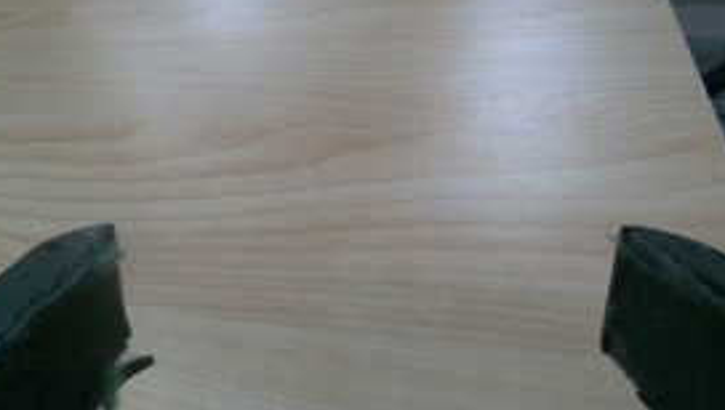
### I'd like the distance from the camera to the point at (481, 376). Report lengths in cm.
About 13.9 centimeters

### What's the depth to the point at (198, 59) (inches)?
About 10.4 inches

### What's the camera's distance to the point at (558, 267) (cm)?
About 16.2 centimeters

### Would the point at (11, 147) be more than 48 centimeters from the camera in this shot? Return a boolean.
False

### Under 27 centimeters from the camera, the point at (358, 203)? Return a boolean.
True

